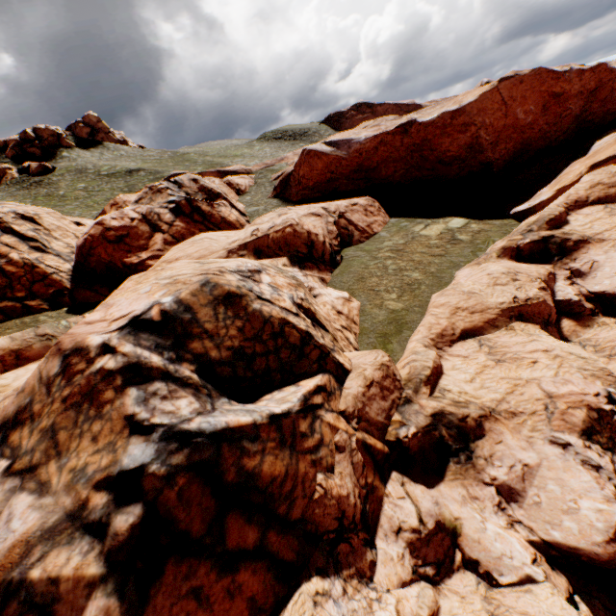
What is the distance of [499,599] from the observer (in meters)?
6.91

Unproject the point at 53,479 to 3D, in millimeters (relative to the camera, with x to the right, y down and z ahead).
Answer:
(-4998, 3373, 6047)

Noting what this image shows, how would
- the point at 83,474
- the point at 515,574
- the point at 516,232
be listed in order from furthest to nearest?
the point at 516,232 > the point at 515,574 > the point at 83,474

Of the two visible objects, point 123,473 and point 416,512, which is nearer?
point 123,473

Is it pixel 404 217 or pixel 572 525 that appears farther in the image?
pixel 404 217

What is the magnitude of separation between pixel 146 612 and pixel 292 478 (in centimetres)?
324

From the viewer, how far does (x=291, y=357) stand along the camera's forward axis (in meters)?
9.43

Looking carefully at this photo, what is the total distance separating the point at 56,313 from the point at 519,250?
29.4 metres

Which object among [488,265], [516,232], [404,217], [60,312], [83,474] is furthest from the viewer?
[404,217]

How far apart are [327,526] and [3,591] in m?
5.82

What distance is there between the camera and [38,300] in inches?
842

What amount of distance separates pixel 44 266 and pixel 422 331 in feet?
85.2

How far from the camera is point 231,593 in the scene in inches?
232

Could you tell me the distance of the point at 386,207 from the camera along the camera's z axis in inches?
1236

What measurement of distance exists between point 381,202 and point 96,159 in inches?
2424

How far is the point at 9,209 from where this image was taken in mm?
25047

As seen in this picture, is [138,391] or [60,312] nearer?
[138,391]

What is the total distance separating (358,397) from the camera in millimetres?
9672

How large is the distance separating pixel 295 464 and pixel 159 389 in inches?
144

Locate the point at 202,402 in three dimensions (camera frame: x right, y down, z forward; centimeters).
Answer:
(-250, 225, 730)

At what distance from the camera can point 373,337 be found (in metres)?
15.7

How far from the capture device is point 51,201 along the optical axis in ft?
148

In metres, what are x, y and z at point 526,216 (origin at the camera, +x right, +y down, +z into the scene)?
(17.30, -7.29, 24.44)
